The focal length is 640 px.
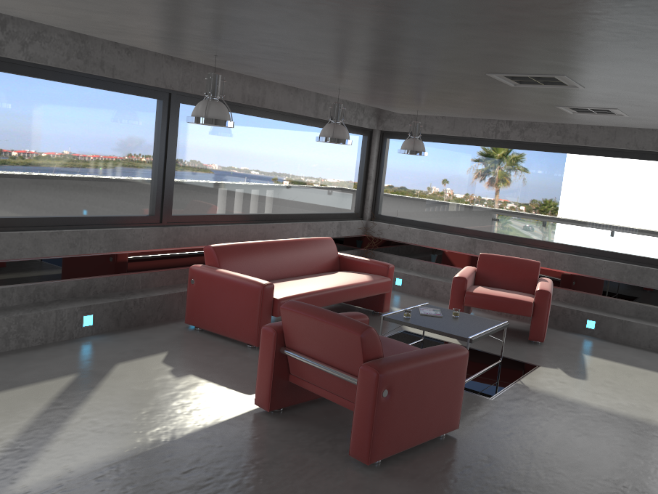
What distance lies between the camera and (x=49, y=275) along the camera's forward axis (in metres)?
6.12

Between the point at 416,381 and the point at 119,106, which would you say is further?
the point at 119,106

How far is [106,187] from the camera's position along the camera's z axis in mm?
6637

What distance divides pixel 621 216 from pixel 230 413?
6254 mm

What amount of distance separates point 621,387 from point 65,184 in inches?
227

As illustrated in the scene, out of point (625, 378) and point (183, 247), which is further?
point (183, 247)

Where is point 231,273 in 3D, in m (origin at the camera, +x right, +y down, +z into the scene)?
(-0.97, 0.26, 6.47)

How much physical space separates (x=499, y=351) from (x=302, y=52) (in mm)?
4165

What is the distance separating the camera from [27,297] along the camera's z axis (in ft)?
19.6

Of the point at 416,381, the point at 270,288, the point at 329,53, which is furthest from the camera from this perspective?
the point at 270,288

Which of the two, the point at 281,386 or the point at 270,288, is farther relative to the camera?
the point at 270,288

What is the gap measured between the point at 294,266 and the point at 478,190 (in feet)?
11.5

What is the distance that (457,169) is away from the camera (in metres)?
9.89

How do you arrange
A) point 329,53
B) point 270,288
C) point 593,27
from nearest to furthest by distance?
point 593,27 → point 329,53 → point 270,288

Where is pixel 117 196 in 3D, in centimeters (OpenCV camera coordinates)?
(-220, -53, 677)

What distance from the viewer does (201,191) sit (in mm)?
7721

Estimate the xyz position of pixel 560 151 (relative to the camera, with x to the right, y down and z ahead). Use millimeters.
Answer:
(3243, -1337, 8930)

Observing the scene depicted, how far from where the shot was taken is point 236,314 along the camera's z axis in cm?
636

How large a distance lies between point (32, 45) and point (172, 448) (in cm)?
372

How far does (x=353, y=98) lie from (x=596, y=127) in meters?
3.43

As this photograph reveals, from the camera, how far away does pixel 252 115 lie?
822cm

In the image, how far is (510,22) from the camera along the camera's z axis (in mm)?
3008

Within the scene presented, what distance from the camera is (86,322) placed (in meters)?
6.16
